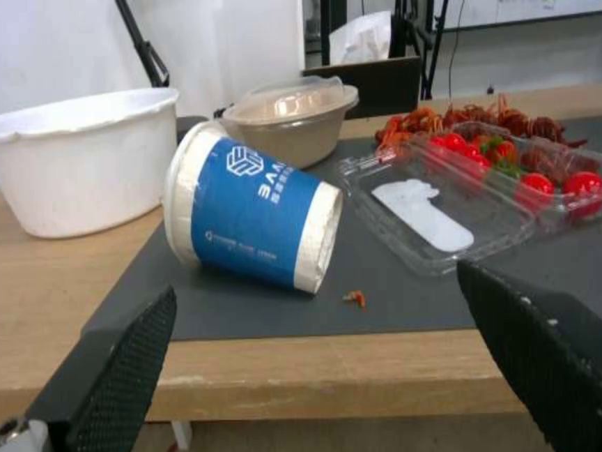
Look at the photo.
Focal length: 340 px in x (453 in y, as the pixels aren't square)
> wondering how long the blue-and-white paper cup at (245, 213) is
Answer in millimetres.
~131mm
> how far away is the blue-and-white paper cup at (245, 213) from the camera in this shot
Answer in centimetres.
~23.7cm
